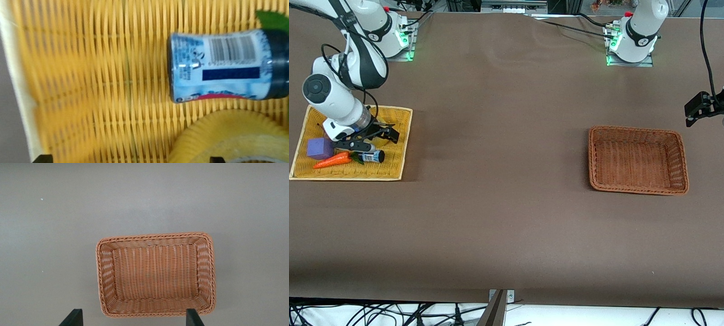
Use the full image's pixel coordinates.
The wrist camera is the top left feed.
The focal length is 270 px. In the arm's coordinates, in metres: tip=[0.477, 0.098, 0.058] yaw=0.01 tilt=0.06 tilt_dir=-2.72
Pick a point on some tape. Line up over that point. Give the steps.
Tape: pixel (239, 146)
Spot straight below the gripper: (141, 130)
Offset right in the image ≈ 0.065 m
Offset up in the image ≈ 0.008 m (measured parallel to the ground, though from here the point appears below the landing spot)
Image right, in the arm's axes = (cos(yaw), sin(yaw)) = (cos(0.01), sin(0.01)) = (1.000, 0.010)
Image up, in the arm's axes = (-sin(yaw), cos(yaw)) = (-0.010, 1.000)
Move = offset right × image right + offset up × image up = 0.065 × (1.000, 0.010) + 0.008 × (-0.010, 1.000) = (0.065, 0.009) m
Goal = tip + move = (0.477, 0.098) + (0.065, 0.009) = (0.542, 0.107) m
Distance to move = √(0.065² + 0.009²) = 0.066 m
Already lined up (within 0.02 m)? 0.066 ≥ 0.02, so no
